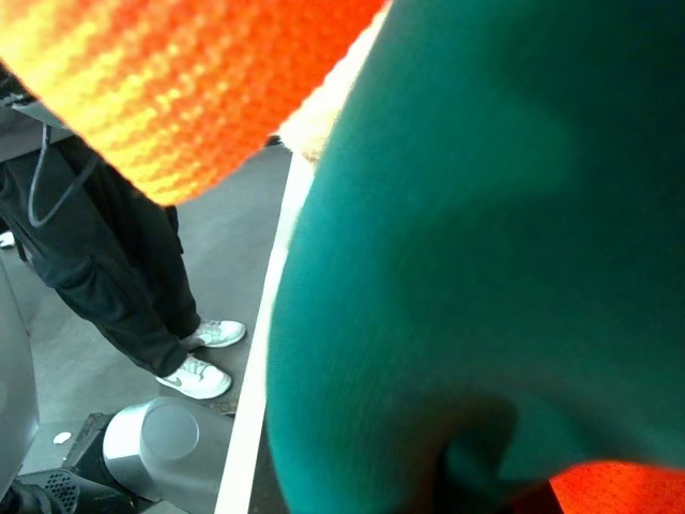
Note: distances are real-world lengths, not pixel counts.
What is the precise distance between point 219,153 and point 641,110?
0.205ft

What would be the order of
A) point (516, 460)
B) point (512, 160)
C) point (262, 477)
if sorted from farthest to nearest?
1. point (262, 477)
2. point (516, 460)
3. point (512, 160)

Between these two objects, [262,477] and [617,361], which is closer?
[617,361]

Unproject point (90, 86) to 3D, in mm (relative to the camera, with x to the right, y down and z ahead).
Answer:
(-40, -27, 67)

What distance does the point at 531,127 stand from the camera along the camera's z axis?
4.9 cm

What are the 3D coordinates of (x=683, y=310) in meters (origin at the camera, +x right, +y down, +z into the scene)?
(0.047, 0.007, 0.057)

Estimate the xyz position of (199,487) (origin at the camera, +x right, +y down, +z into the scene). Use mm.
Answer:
(-124, 209, 378)

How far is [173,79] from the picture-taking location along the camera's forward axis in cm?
6.7

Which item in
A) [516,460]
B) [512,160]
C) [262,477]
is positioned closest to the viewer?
[512,160]

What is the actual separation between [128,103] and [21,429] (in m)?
0.25

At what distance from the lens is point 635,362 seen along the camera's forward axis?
6.1 centimetres

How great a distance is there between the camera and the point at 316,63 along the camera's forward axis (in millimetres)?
72

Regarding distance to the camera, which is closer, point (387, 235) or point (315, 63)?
point (387, 235)

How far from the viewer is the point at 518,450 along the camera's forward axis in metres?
0.07

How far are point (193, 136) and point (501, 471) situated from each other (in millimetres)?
77

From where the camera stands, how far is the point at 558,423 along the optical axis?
0.223 ft

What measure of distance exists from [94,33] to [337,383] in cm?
6.3

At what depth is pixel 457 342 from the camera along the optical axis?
0.187 feet

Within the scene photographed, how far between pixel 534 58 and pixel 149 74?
0.183 ft

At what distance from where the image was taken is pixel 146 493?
35.0cm

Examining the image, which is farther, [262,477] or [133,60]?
[262,477]

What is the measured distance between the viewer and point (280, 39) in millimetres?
67

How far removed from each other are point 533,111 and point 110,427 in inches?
16.45
